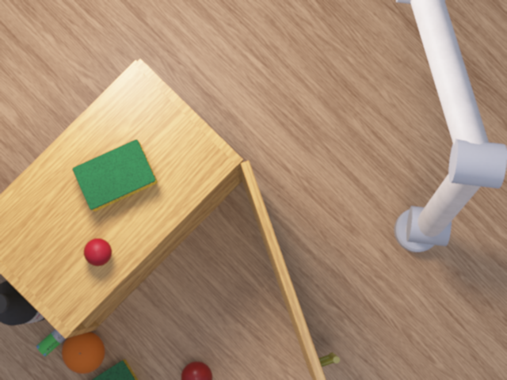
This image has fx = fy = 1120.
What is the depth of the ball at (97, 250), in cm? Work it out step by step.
Physical span ~ 4.0 cm
Endpoints: (97, 238), (97, 265)
Span in the image = 265 - 238 = 27 px
Distance from the camera = focal length * physical span / span in the image = 1120 * 4.0 / 27 = 165.9 cm
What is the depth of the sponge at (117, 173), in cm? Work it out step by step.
Physical span ~ 10.9 cm
Endpoints: (82, 190), (147, 160)
Span in the image = sqrt((147 - 82)**2 + (190 - 160)**2) = 72 px
Distance from the camera = focal length * physical span / span in the image = 1120 * 10.9 / 72 = 169.6 cm
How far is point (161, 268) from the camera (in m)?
2.036
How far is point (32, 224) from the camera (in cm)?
172.1
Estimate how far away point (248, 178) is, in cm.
172.7
